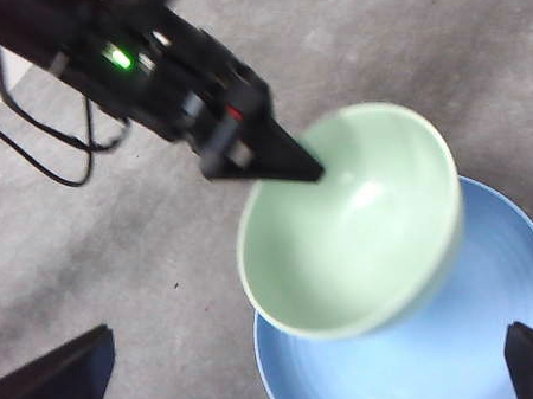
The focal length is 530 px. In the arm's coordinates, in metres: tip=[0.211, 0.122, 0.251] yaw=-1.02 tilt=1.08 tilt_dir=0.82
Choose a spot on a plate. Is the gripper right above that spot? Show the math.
Plate: at (442, 393)
Spot straight below the gripper: below the picture
Gap right in the picture: about -0.016 m
Gap up in the picture: about 0.056 m
Picture right, in the arm's axes = (cos(yaw), sin(yaw)) = (cos(-1.02), sin(-1.02)) = (0.523, -0.852)
Picture up, in the arm's axes = (-sin(yaw), cos(yaw)) = (0.852, 0.523)
Move = gap right * picture right + gap up * picture up = -0.016 * (0.523, -0.852) + 0.056 * (0.852, 0.523) = (0.039, 0.043) m
Target = tip + move = (0.211, 0.122) + (0.039, 0.043) = (0.250, 0.165) m
Distance to move = sqrt(0.039^2 + 0.043^2) = 0.058 m
Lined up (within 0.02 m)? 0.058 >= 0.02, so no
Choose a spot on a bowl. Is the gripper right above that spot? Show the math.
Bowl: at (353, 220)
Spot straight below the gripper: below the picture
Gap right in the picture: about -0.045 m
Gap up in the picture: about 0.153 m
Picture right, in the arm's axes = (cos(yaw), sin(yaw)) = (cos(-1.02), sin(-1.02)) = (0.523, -0.852)
Picture up, in the arm's axes = (-sin(yaw), cos(yaw)) = (0.852, 0.523)
Move = gap right * picture right + gap up * picture up = -0.045 * (0.523, -0.852) + 0.153 * (0.852, 0.523) = (0.107, 0.118) m
Target = tip + move = (0.211, 0.122) + (0.107, 0.118) = (0.318, 0.240) m
Distance to move = sqrt(0.107^2 + 0.118^2) = 0.159 m
Lined up (within 0.02 m)? 0.159 >= 0.02, so no
